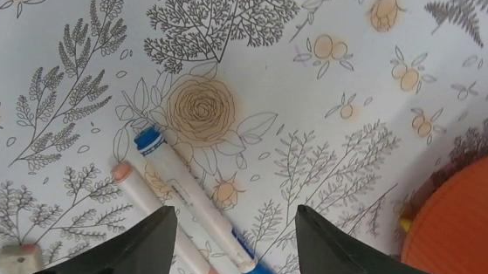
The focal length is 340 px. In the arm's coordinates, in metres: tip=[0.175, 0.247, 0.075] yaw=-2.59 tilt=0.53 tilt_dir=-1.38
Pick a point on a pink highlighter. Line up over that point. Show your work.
Pink highlighter: at (127, 178)
Where the gripper would land: (214, 161)
Gap right in the image ~ -0.051 m
Gap up in the image ~ -0.004 m
Image right, in the arm's axes = (cos(yaw), sin(yaw)) = (cos(-2.59), sin(-2.59)) = (-0.852, -0.524)
Image up, in the arm's axes = (-sin(yaw), cos(yaw)) = (0.524, -0.852)
Move = gap right * image right + gap up * image up = -0.051 * (-0.852, -0.524) + (-0.004) * (0.524, -0.852) = (0.041, 0.030) m
New position = tip + move = (0.175, 0.247) + (0.041, 0.030) = (0.216, 0.277) m
Distance to move = sqrt(0.041**2 + 0.030**2) = 0.051 m
Already lined up (within 0.02 m)? 0.051 >= 0.02, so no
